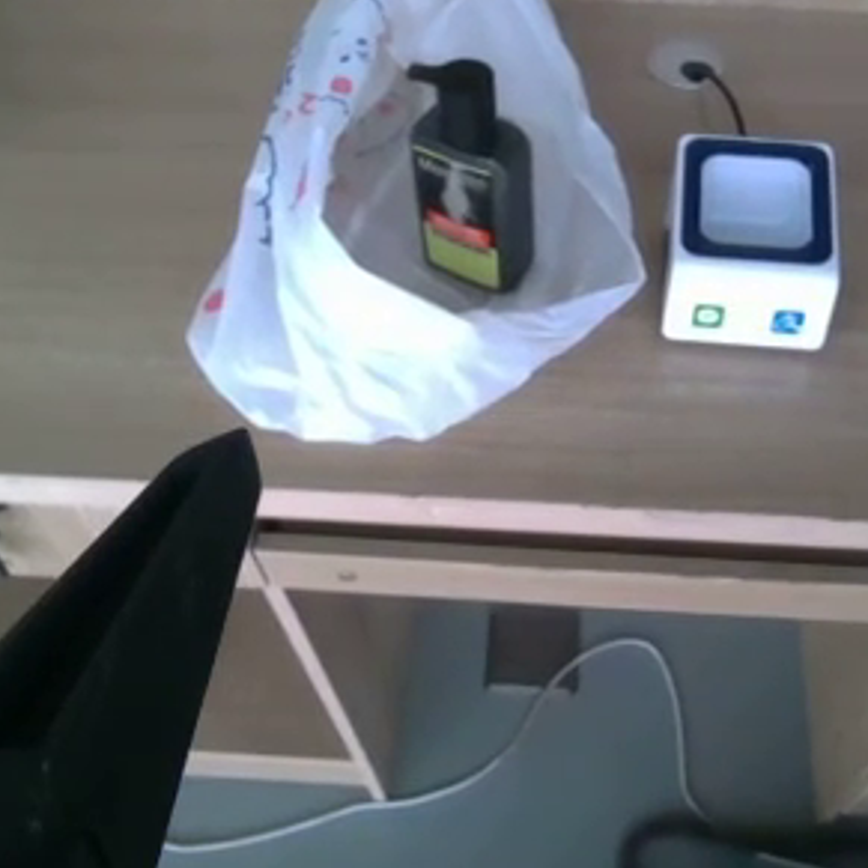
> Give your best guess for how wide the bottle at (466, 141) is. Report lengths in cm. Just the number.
6
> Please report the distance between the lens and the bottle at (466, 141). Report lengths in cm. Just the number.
52
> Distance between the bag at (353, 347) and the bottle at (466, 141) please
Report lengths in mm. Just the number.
136
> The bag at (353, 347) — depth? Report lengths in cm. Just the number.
47
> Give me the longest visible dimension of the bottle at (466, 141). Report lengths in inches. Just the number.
5
